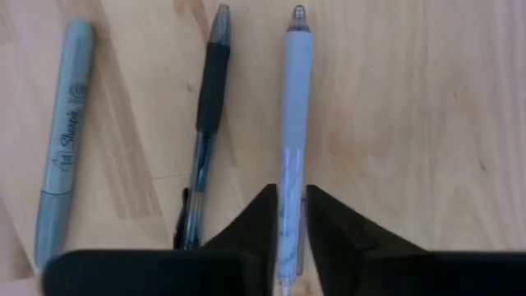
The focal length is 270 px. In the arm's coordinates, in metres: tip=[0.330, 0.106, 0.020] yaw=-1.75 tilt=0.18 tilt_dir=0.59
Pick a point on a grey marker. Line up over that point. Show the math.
Grey marker: at (66, 141)
Going straight down, the gripper lands at: (290, 186)
Error right in the picture ~ -0.111 m
Error up in the picture ~ 0.018 m
Picture right, in the arm's axes = (cos(yaw), sin(yaw)) = (cos(-1.75), sin(-1.75)) = (-0.178, -0.984)
Picture up, in the arm's axes = (-sin(yaw), cos(yaw)) = (0.984, -0.178)
Move = error right * picture right + error up * picture up = -0.111 * (-0.178, -0.984) + 0.018 * (0.984, -0.178) = (0.037, 0.106) m
Goal = tip + move = (0.330, 0.106) + (0.037, 0.106) = (0.367, 0.212) m
Length of the move = sqrt(0.037**2 + 0.106**2) = 0.112 m
Already lined up (within 0.02 m)? 0.112 >= 0.02, so no
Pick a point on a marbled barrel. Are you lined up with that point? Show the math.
Marbled barrel: at (289, 215)
Going straight down, the gripper lands at: (290, 186)
Error right in the picture ~ 0.000 m
Error up in the picture ~ -0.012 m
Picture right, in the arm's axes = (cos(yaw), sin(yaw)) = (cos(-1.75), sin(-1.75)) = (-0.178, -0.984)
Picture up, in the arm's axes = (-sin(yaw), cos(yaw)) = (0.984, -0.178)
Move = error right * picture right + error up * picture up = 0.000 * (-0.178, -0.984) + (-0.012) * (0.984, -0.178) = (-0.012, 0.002) m
Goal = tip + move = (0.330, 0.106) + (-0.012, 0.002) = (0.318, 0.108) m
Length of the move = sqrt((-0.012)**2 + 0.002**2) = 0.012 m
Lined up (within 0.02 m)? 0.012 < 0.02, so yes
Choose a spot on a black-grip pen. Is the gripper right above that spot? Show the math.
Black-grip pen: at (209, 107)
Going straight down, the gripper lands at: (290, 186)
Error right in the picture ~ -0.039 m
Error up in the picture ~ 0.034 m
Picture right, in the arm's axes = (cos(yaw), sin(yaw)) = (cos(-1.75), sin(-1.75)) = (-0.178, -0.984)
Picture up, in the arm's axes = (-sin(yaw), cos(yaw)) = (0.984, -0.178)
Move = error right * picture right + error up * picture up = -0.039 * (-0.178, -0.984) + 0.034 * (0.984, -0.178) = (0.040, 0.032) m
Goal = tip + move = (0.330, 0.106) + (0.040, 0.032) = (0.370, 0.138) m
Length of the move = sqrt(0.040**2 + 0.032**2) = 0.051 m
Lined up (within 0.02 m)? 0.051 >= 0.02, so no
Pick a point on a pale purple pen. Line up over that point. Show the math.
Pale purple pen: at (297, 123)
Going straight down, the gripper lands at: (290, 186)
Error right in the picture ~ 0.002 m
Error up in the picture ~ 0.028 m
Picture right, in the arm's axes = (cos(yaw), sin(yaw)) = (cos(-1.75), sin(-1.75)) = (-0.178, -0.984)
Picture up, in the arm's axes = (-sin(yaw), cos(yaw)) = (0.984, -0.178)
Move = error right * picture right + error up * picture up = 0.002 * (-0.178, -0.984) + 0.028 * (0.984, -0.178) = (0.027, -0.007) m
Goal = tip + move = (0.330, 0.106) + (0.027, -0.007) = (0.357, 0.099) m
Length of the move = sqrt(0.027**2 + (-0.007)**2) = 0.028 m
Already lined up (within 0.02 m)? 0.028 >= 0.02, so no
